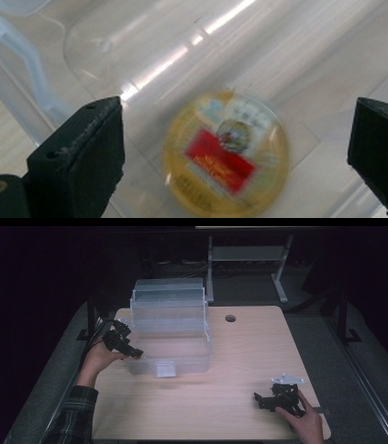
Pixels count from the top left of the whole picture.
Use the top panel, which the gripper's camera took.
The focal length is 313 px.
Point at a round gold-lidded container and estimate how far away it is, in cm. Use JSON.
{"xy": [226, 155], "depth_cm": 17.7}
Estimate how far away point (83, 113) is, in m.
0.085
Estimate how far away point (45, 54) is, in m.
0.216
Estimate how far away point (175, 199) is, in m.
0.199
